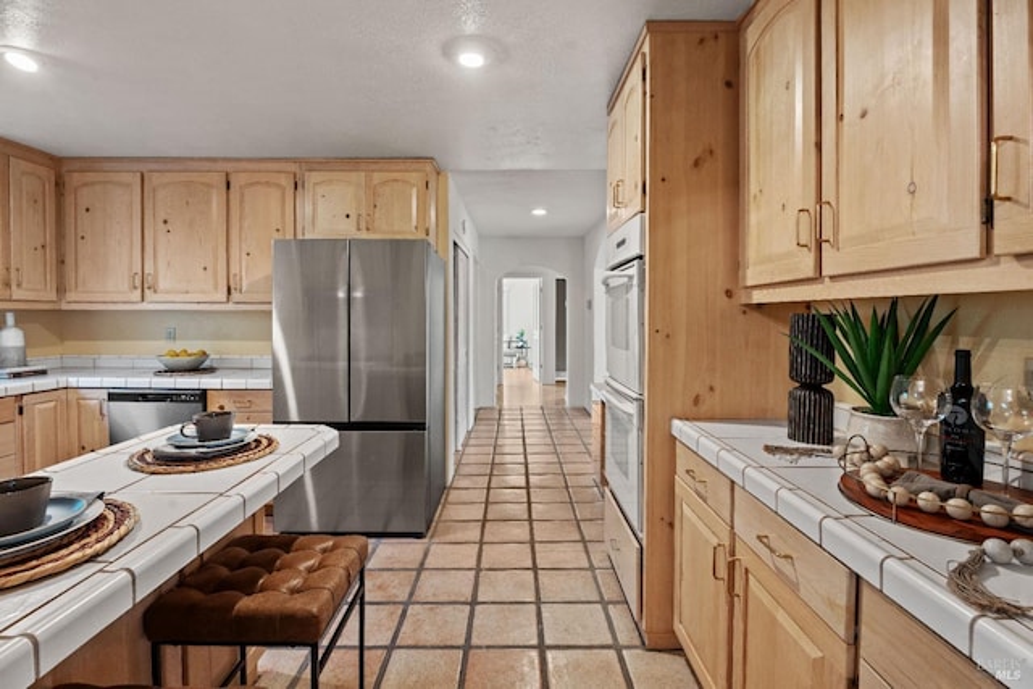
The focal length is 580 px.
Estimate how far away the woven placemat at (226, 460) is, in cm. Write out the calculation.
Edges: (128, 466), (277, 447)
Physical size ≈ 37.0 cm
Apparent size = √((277 - 128)² + (466 - 447)²) = 150 px
Depth = focal length · physical size / apparent size = 580 · 37.0 / 150 = 143.1 cm
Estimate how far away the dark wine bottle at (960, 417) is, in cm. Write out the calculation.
Edges: (962, 349), (961, 484)
Physical size ≈ 29.2 cm
Apparent size = √((962 - 961)² + (484 - 349)²) = 135 px
Depth = focal length · physical size / apparent size = 580 · 29.2 / 135 = 125.5 cm
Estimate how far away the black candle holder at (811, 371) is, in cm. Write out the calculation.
Edges: (812, 312), (810, 445)
Physical size ≈ 39.9 cm
Apparent size = √((812 - 810)² + (445 - 312)²) = 133 px
Depth = focal length · physical size / apparent size = 580 · 39.9 / 133 = 174.0 cm
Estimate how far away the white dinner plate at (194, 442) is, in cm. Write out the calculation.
Edges: (166, 437), (253, 437)
Physical size ≈ 22.7 cm
Apparent size = 253 - 166 = 87 px
Depth = focal length · physical size / apparent size = 580 · 22.7 / 87 = 151.3 cm
